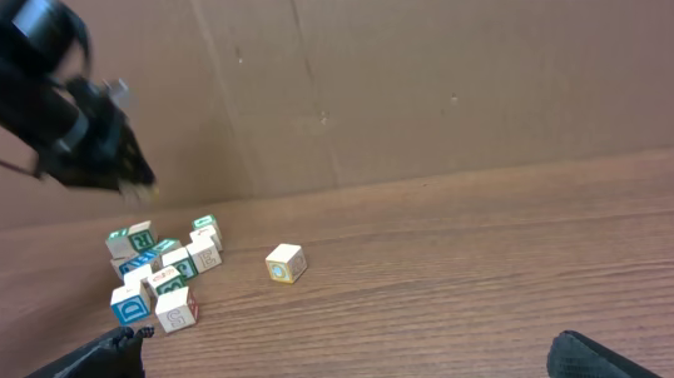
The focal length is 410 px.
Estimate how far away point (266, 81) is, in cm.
59.5
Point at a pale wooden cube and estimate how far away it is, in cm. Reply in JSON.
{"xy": [286, 260], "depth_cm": 43.3}
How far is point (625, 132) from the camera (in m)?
0.552
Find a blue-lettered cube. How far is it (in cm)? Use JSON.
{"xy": [129, 303], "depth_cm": 43.0}
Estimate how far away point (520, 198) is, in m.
0.506
